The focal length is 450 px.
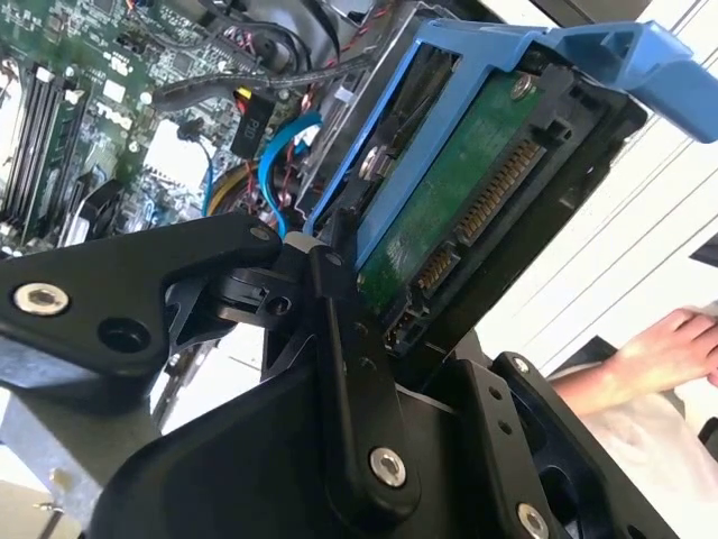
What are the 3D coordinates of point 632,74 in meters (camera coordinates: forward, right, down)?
(0.075, 0.047, -0.033)

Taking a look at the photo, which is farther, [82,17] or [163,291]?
[82,17]

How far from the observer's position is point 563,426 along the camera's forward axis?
3.93 inches

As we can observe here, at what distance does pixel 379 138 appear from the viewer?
0.167 metres

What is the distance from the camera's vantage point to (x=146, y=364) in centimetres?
6.5

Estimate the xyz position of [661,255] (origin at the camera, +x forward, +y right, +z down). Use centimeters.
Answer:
(41.6, 28.7, -1.1)

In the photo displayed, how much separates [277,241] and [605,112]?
7.6 cm

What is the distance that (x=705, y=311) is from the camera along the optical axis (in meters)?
0.578

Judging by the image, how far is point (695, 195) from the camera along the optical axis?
382 mm

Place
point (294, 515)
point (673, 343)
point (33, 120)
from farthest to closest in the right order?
point (673, 343) > point (33, 120) > point (294, 515)

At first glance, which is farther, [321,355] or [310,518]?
[321,355]

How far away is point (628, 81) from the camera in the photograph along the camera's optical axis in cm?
7.5

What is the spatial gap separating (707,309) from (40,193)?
29.83 inches

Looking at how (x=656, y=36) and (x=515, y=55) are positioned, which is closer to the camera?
(x=656, y=36)

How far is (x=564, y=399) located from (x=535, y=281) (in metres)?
0.321

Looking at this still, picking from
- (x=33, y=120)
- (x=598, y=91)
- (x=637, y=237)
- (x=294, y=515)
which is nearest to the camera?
(x=294, y=515)

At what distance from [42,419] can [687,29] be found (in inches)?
16.75

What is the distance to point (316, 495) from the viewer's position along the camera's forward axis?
0.211 ft

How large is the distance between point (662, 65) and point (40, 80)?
1.242ft

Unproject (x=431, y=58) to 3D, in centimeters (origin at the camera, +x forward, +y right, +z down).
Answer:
(15.2, 2.5, -7.2)

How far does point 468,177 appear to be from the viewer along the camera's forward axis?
101 mm

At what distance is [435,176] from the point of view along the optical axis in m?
0.116

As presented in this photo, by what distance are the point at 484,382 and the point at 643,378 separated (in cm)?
63.2
